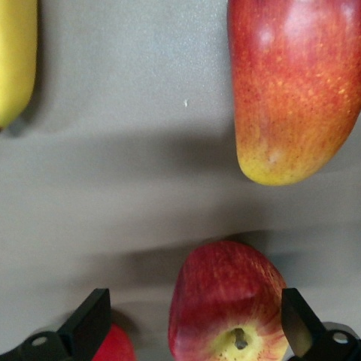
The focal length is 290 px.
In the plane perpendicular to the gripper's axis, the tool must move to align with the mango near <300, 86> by 43 millimetres right and 104 millimetres up.
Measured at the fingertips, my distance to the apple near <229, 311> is 31 millimetres.
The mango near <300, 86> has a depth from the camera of 112 millimetres.
